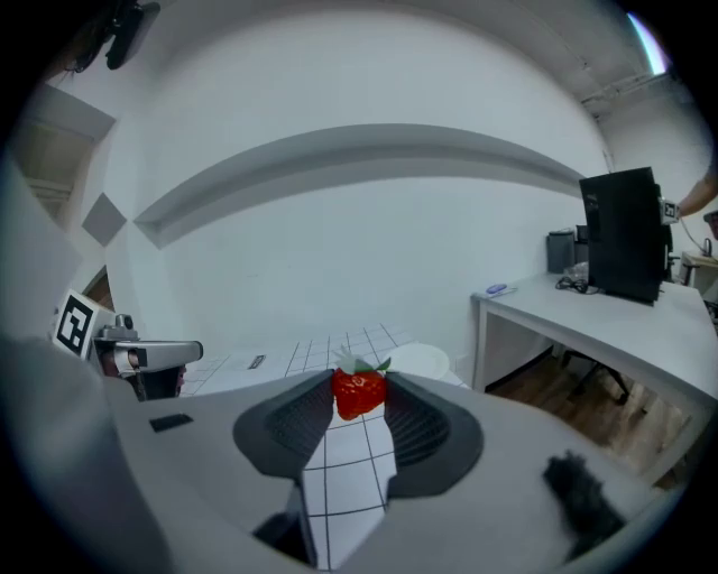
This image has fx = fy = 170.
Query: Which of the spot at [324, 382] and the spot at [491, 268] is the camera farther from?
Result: spot at [491, 268]
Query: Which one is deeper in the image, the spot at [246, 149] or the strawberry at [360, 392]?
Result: spot at [246, 149]
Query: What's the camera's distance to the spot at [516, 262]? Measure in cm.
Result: 74.7
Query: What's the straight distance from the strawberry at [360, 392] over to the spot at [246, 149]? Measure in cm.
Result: 75.3
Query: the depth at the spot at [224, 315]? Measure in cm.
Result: 65.9
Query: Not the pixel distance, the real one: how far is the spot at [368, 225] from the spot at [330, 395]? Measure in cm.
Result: 64.4
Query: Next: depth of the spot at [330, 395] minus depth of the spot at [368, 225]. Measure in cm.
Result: -56.0
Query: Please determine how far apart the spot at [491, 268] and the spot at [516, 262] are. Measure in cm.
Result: 21.0
